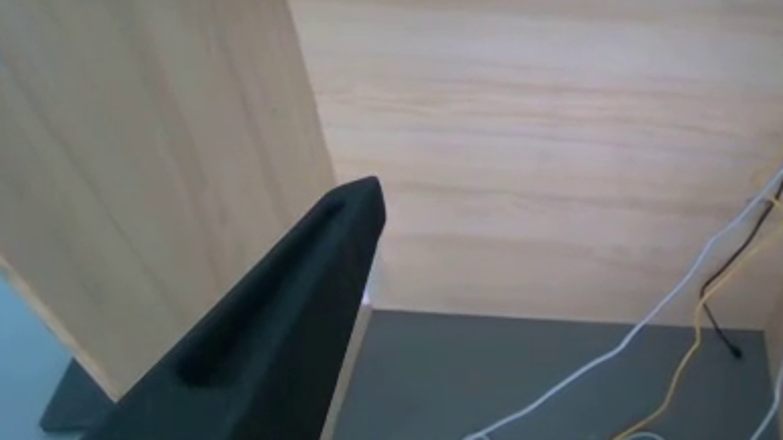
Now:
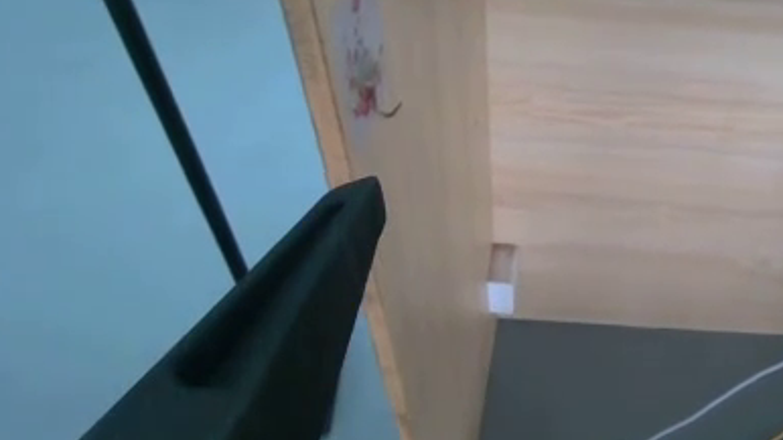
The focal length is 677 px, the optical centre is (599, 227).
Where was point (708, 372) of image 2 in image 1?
[577, 361]
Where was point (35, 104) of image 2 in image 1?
out of view
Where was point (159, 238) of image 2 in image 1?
hidden
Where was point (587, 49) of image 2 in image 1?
[393, 36]
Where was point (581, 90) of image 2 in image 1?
[397, 76]
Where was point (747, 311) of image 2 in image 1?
[618, 301]
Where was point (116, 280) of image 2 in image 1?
hidden
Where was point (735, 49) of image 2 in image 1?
[538, 34]
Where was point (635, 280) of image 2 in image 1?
[499, 269]
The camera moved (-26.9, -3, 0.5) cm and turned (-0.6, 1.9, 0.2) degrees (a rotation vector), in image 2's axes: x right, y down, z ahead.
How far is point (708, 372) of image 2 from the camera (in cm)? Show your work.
Same point in image 1: (577, 361)
Lens distortion: small
Without the rotation = (577, 361) rotated by (0.6, -1.9, -0.2) degrees = (555, 354)
Shift in x = 555 - 708 = -153 px
Pixels from centre = 555 - 599 = -44 px
Depth = (focal length * move right - pixels from centre * move ahead) / shift = (677 * (-26.9) - (-44) * 0.5) / (-153) = (-18211.3 - (-22)) / (-153) = -18189.3 / (-153) = 118.9 cm
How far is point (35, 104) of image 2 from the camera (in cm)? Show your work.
Same point in image 1: out of view, so can't triangulate
Estimated depth ≈ 159.6 cm
